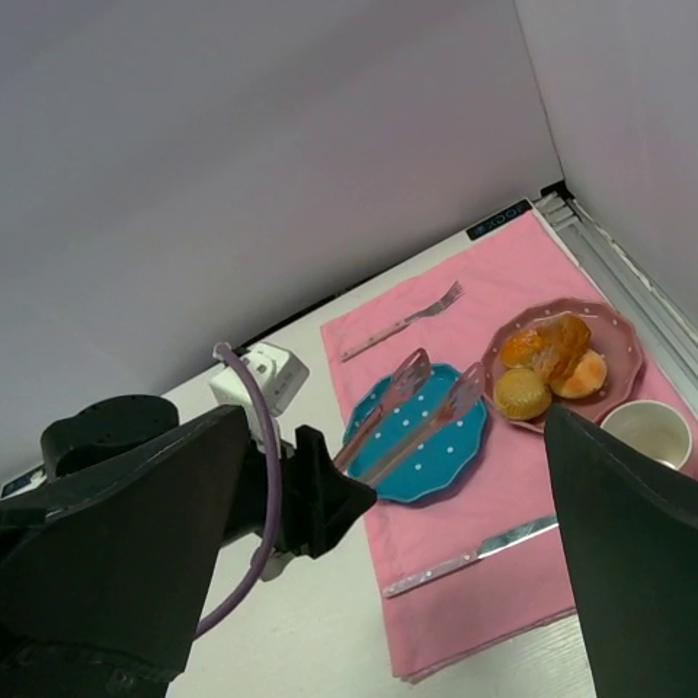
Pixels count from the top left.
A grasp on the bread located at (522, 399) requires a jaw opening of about 6.5cm.
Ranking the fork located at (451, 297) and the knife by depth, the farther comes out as the fork.
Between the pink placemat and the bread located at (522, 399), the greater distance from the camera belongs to the pink placemat.
